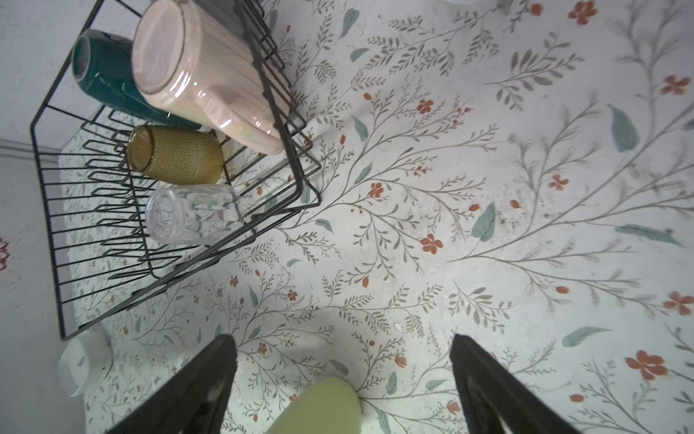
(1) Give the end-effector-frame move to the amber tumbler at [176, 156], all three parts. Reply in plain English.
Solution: Roughly 195mm to the left, 17mm up and 213mm forward.
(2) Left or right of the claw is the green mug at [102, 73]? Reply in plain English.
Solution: Should be left.
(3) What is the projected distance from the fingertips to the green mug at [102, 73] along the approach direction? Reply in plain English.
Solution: Roughly 228mm ahead of the tips.
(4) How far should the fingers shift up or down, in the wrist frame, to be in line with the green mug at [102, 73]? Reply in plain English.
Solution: Shift 96mm up to line up.
